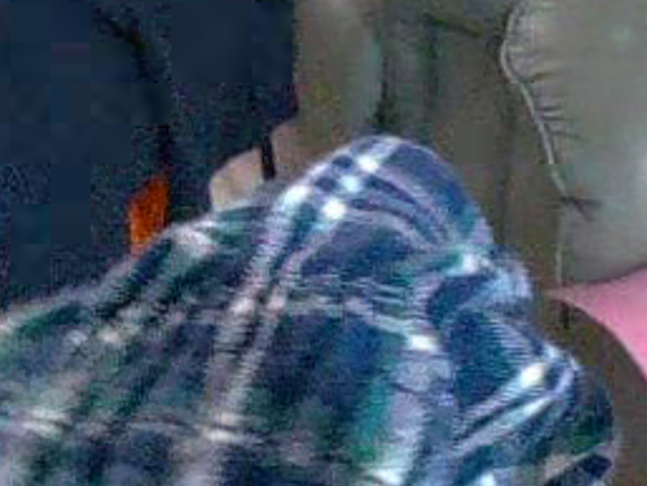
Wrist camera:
How far does the spot at pixel (139,89) lie from the point of view of this shot?
Options: 1142 millimetres | 650 millimetres
650 millimetres
depth of the spot at pixel (507,268)
Options: 148 millimetres | 85 millimetres | 49 millimetres | 258 millimetres
148 millimetres
What depth does the camera see the spot at pixel (607,426) at?
Options: 155 millimetres | 590 millimetres | 303 millimetres | 1149 millimetres
155 millimetres
I'm wondering how far the spot at pixel (607,426) is from the spot at pixel (79,39).
Options: 1948 millimetres | 492 millimetres | 247 millimetres | 979 millimetres
492 millimetres
Of the two, the spot at pixel (582,109) and the spot at pixel (79,39), which one is farther back?
Options: the spot at pixel (582,109) | the spot at pixel (79,39)
the spot at pixel (582,109)
